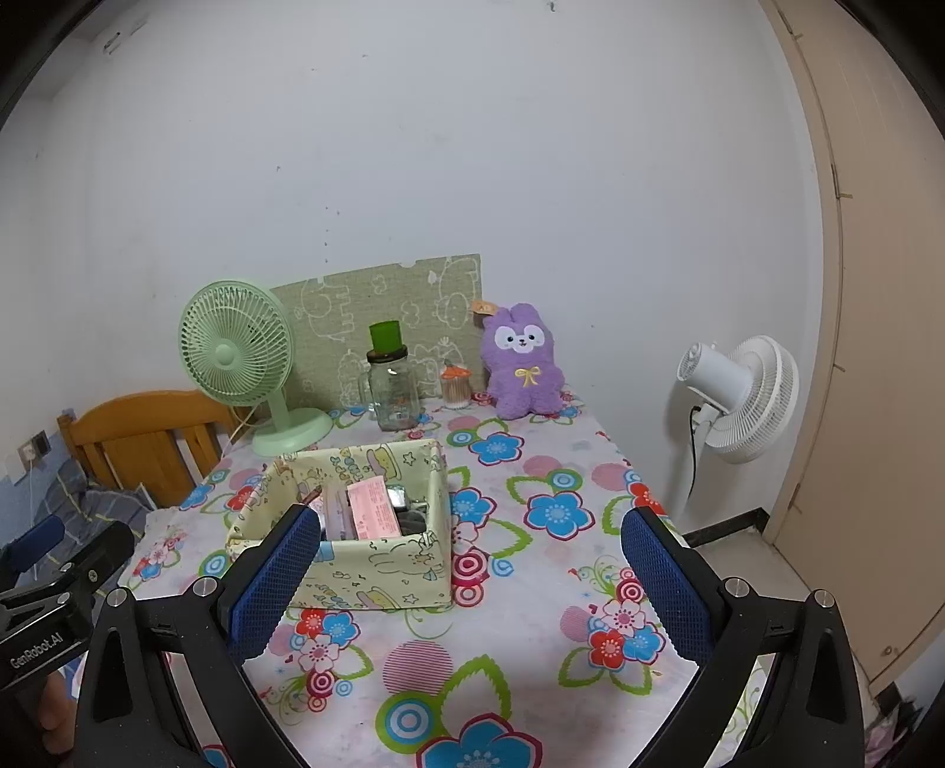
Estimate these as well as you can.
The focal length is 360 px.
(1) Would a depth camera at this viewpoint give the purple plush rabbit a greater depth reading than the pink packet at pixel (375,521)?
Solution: yes
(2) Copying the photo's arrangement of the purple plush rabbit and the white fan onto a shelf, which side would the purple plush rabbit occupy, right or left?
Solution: left
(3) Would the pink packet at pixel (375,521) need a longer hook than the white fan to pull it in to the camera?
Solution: no
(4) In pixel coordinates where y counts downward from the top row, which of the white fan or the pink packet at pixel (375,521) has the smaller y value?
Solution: the white fan
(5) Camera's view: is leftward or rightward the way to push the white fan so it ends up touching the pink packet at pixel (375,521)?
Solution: leftward
